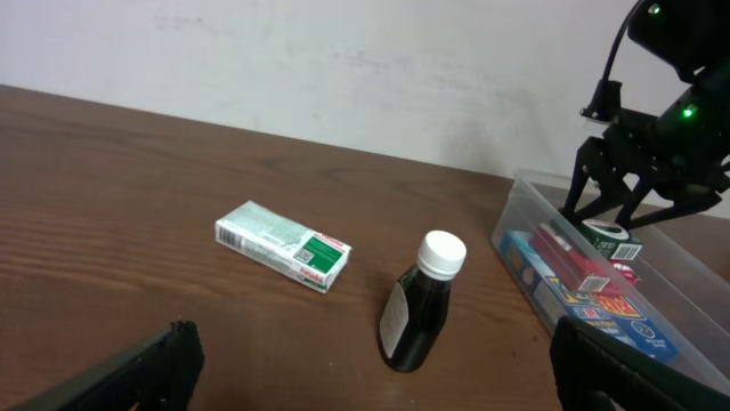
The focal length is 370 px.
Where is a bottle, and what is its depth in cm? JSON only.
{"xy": [416, 307], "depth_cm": 25.9}
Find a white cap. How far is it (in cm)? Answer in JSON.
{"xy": [441, 251], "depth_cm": 24.3}
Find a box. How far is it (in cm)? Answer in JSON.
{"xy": [294, 250], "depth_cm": 33.3}
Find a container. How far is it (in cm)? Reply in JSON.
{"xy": [680, 295], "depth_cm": 35.7}
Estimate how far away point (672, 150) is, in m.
0.30
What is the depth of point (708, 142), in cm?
28.5
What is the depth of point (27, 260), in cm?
29.1
